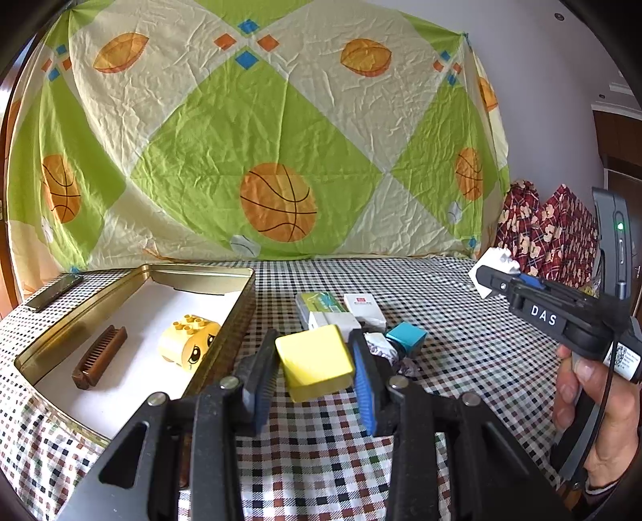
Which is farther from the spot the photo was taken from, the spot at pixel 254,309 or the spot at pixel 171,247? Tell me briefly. My answer is the spot at pixel 171,247.
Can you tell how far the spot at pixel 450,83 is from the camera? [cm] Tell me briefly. I'd estimate 46.2 centimeters.
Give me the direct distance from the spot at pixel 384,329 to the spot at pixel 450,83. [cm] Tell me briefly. I get 71.2 centimeters.
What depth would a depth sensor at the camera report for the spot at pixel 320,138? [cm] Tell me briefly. Somewhere near 44.0 centimeters.
